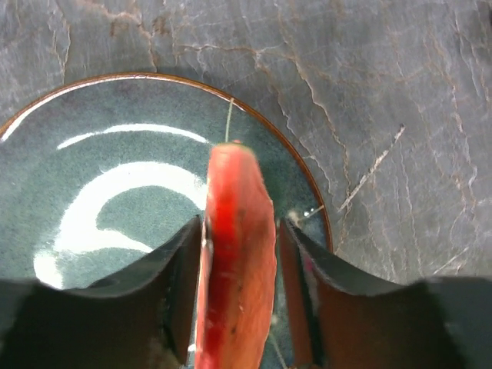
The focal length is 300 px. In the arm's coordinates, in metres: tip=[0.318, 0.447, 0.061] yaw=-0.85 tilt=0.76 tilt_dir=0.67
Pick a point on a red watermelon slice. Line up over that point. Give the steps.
Red watermelon slice: at (234, 254)
Where the gripper would land: (240, 227)
Offset right in the picture ≈ -0.004 m
Offset up in the picture ≈ -0.007 m
Picture right, in the arm's axes = (cos(yaw), sin(yaw)) = (cos(-0.85), sin(-0.85)) = (0.660, -0.751)
Picture up, in the arm's axes = (-sin(yaw), cos(yaw)) = (0.751, 0.660)
Move = offset right * picture right + offset up * picture up = -0.004 * (0.660, -0.751) + (-0.007) * (0.751, 0.660) = (-0.008, -0.002) m
Target = tip + move = (0.318, 0.447) + (-0.008, -0.002) = (0.310, 0.445) m
Length of the move = sqrt((-0.008)^2 + (-0.002)^2) = 0.008 m
Lined up before moving (within 0.02 m)? 0.008 < 0.02, so yes
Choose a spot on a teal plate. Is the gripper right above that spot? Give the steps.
Teal plate: at (116, 185)
Where the gripper would land: (240, 227)
Offset right in the picture ≈ -0.073 m
Offset up in the picture ≈ 0.017 m
Picture right, in the arm's axes = (cos(yaw), sin(yaw)) = (cos(-0.85), sin(-0.85)) = (0.660, -0.751)
Picture up, in the arm's axes = (-sin(yaw), cos(yaw)) = (0.751, 0.660)
Move = offset right * picture right + offset up * picture up = -0.073 * (0.660, -0.751) + 0.017 * (0.751, 0.660) = (-0.035, 0.066) m
Target = tip + move = (0.318, 0.447) + (-0.035, 0.066) = (0.283, 0.513) m
Length of the move = sqrt((-0.035)^2 + 0.066^2) = 0.075 m
Lined up (within 0.02 m)? 0.075 >= 0.02, so no
